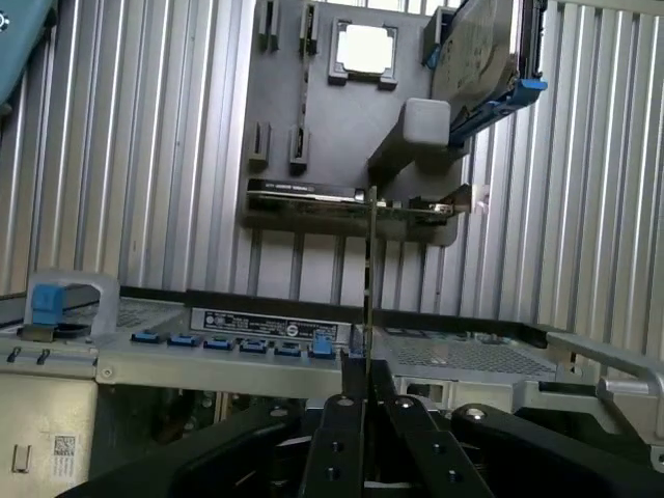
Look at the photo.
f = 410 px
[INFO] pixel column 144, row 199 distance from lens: 38 centimeters
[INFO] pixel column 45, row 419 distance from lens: 21 centimeters
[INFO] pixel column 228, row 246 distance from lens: 38 centimeters
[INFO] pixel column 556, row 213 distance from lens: 41 centimeters
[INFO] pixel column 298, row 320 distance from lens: 37 centimeters
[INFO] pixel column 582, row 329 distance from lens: 41 centimeters
